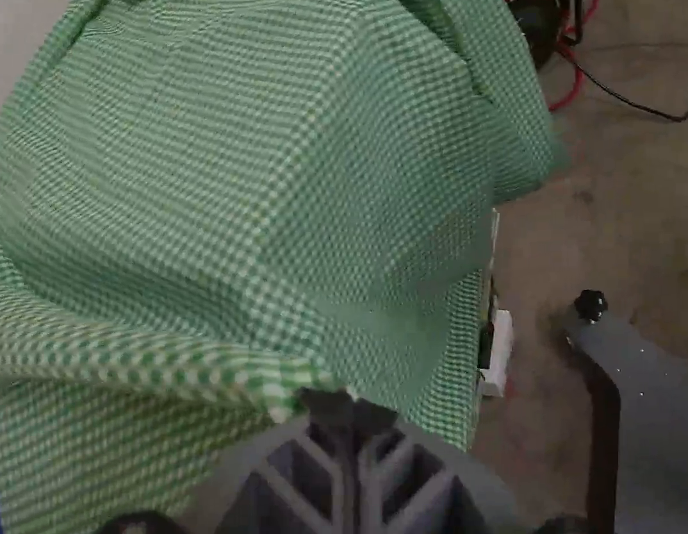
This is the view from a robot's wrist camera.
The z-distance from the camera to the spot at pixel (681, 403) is 1045 millimetres.
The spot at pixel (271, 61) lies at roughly 361 millimetres from the camera.
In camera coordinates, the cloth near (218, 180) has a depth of 326 millimetres.
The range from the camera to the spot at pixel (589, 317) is 1113 millimetres.
